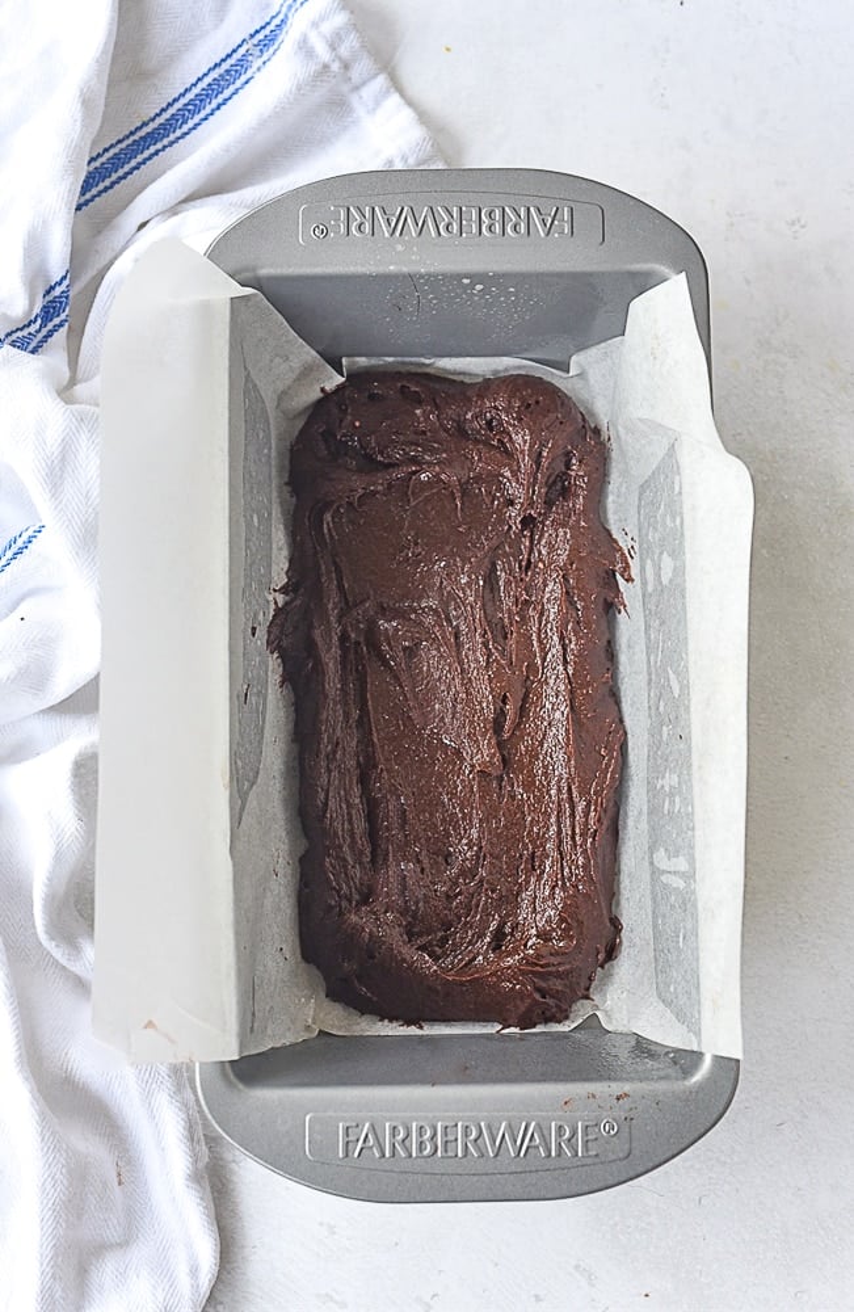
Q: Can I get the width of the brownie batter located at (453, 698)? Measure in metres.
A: 0.097m
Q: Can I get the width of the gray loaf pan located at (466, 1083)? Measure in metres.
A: 0.147m
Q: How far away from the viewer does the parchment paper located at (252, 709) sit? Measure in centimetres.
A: 56.5cm
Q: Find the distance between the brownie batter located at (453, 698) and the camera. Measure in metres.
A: 0.595m
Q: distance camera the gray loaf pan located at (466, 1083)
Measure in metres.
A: 0.516m
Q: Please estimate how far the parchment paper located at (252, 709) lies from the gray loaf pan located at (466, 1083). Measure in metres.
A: 0.127m
